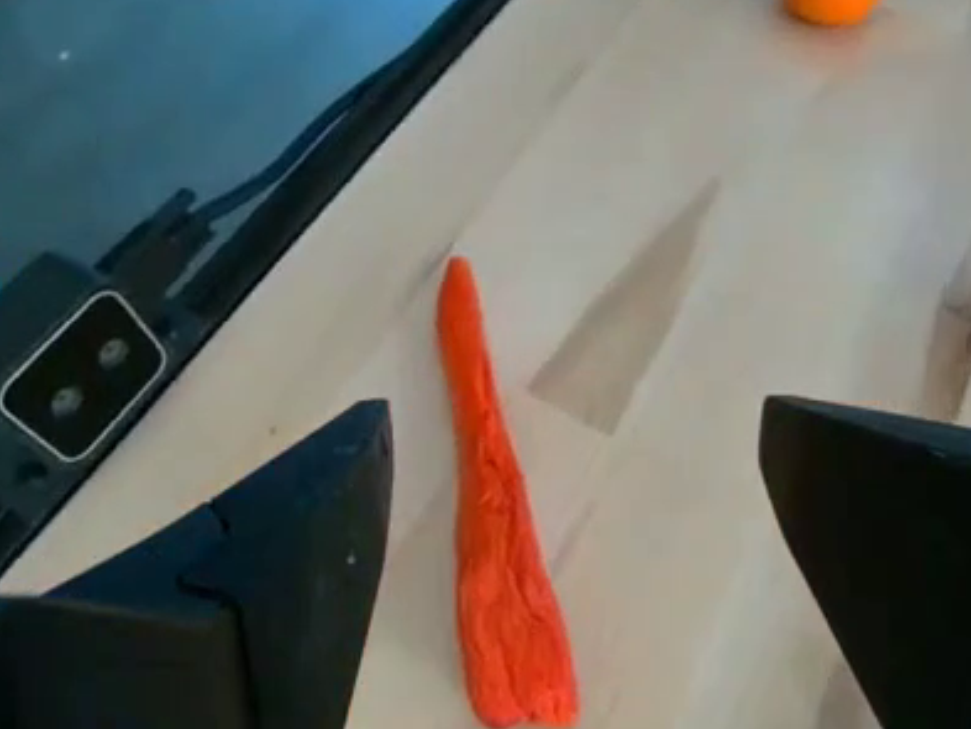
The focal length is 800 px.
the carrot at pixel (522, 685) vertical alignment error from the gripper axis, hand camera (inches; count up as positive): -4.4
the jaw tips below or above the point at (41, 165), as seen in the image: below
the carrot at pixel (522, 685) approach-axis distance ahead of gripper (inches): 2.4
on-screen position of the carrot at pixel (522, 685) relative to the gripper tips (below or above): below
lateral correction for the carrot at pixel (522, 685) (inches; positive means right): -0.3
